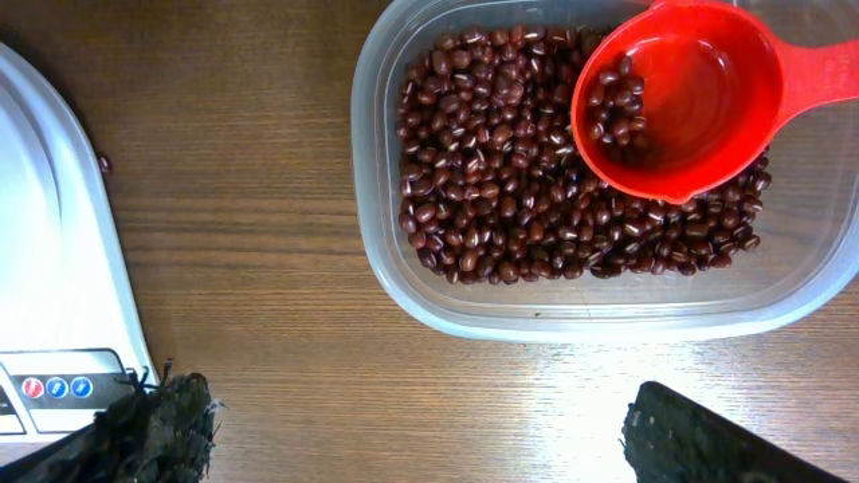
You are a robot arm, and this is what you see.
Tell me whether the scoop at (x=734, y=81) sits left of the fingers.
No
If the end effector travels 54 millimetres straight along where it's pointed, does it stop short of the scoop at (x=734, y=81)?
Yes
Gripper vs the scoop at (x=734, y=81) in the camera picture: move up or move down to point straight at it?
Up
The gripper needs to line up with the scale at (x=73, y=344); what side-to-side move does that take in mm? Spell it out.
One hundred eighty-two millimetres left
